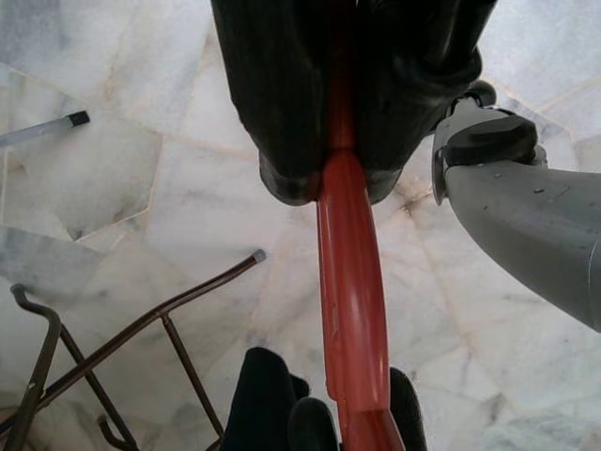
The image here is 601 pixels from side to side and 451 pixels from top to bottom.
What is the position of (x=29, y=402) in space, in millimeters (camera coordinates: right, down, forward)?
(-376, 235, 520)

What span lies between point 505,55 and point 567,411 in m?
0.878

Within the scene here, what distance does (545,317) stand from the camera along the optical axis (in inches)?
32.77

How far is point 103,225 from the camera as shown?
79.7 cm

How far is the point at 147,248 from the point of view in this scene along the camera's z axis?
0.812 metres

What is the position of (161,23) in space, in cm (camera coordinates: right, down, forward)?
(-23.4, -35.4, 63.0)

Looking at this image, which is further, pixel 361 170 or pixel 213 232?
pixel 213 232

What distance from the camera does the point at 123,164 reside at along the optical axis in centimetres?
73.7

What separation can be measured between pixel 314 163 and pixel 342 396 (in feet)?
0.141

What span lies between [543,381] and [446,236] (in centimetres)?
48.8

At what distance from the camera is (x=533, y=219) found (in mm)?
225

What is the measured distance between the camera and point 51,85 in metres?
0.687

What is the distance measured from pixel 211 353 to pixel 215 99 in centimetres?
59.4

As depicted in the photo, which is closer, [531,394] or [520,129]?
[520,129]

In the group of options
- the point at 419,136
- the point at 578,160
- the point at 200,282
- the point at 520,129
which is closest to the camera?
the point at 419,136

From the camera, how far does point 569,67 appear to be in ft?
2.005

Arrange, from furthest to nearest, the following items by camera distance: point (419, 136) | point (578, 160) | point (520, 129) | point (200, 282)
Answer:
1. point (200, 282)
2. point (578, 160)
3. point (520, 129)
4. point (419, 136)

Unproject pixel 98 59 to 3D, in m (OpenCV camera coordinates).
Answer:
(-0.359, -0.308, 0.662)

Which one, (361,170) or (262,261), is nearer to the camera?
(361,170)

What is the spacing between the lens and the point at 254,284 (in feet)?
2.712

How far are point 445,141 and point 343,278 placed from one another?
34.0 centimetres

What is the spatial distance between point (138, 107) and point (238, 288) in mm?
416

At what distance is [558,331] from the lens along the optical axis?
2.777 feet
